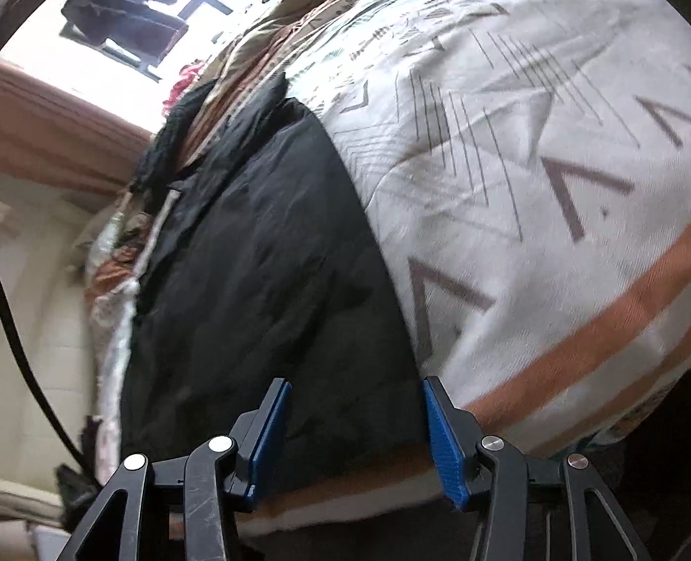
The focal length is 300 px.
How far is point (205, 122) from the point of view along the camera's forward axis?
2.690 ft

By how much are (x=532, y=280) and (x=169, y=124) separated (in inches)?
47.93

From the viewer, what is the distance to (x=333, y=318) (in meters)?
0.145

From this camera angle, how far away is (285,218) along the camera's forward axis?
19.8 cm

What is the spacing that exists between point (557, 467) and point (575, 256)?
0.073 meters

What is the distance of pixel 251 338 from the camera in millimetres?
177

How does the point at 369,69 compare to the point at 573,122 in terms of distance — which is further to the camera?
the point at 369,69

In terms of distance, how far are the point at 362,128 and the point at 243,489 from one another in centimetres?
22.4

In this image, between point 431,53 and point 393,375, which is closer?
point 393,375

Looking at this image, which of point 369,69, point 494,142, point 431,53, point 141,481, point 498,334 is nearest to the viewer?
point 141,481

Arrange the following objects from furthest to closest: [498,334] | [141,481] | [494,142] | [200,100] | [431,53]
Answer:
[200,100] → [431,53] → [494,142] → [498,334] → [141,481]

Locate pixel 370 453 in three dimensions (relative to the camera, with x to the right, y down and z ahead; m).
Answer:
(0.010, 0.069, 0.108)

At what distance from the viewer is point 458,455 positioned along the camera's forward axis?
0.219 ft

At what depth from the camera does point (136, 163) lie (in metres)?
1.376

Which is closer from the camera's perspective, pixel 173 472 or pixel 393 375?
pixel 173 472

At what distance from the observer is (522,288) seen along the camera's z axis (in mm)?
99

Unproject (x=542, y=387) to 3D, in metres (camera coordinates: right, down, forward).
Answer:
(0.067, 0.035, 0.082)

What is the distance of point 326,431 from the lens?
123 mm

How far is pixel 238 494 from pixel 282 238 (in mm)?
152

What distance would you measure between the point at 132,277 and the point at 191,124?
0.597 metres

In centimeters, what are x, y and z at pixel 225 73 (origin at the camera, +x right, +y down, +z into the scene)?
(-41.8, -73.9, 82.6)

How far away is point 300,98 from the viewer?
378 millimetres

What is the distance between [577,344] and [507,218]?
0.194 ft
